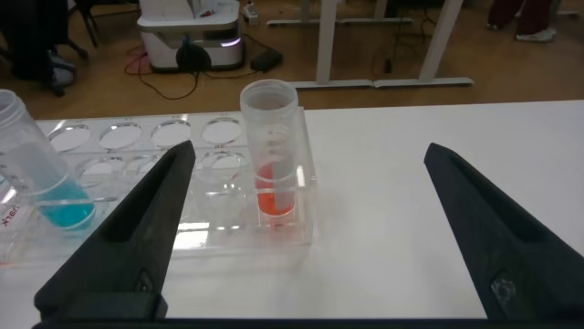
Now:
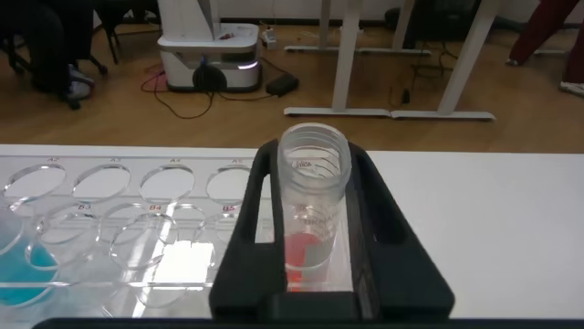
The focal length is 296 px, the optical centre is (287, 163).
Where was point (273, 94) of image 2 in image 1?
[257, 70]
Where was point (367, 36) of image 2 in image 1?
[349, 6]
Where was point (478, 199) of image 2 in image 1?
[424, 141]
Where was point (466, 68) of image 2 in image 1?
[444, 34]
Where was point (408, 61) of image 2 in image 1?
[390, 30]
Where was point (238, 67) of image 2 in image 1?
[221, 44]
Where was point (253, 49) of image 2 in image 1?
[235, 26]
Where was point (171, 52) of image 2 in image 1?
[151, 32]
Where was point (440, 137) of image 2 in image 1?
[421, 104]
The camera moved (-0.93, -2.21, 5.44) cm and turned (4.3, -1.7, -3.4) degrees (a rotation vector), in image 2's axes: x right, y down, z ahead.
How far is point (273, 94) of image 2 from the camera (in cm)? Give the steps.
In image 1: (257, 70)
Lens distortion: small
With the camera's turn undone = (257, 70) rotated by (-4.3, 1.7, 3.4) degrees = (271, 93)
Parallax in x = 271 - 273 = -2 px, too small to triangulate
Estimated depth ≈ 179.9 cm
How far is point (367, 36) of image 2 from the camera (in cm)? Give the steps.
In image 1: (349, 6)
Lens distortion: small
With the camera's turn undone = (349, 6) rotated by (-4.3, 1.7, 3.4) degrees = (364, 36)
Parallax in x = 364 - 367 = -3 px, too small to triangulate
Estimated depth ≈ 269.4 cm
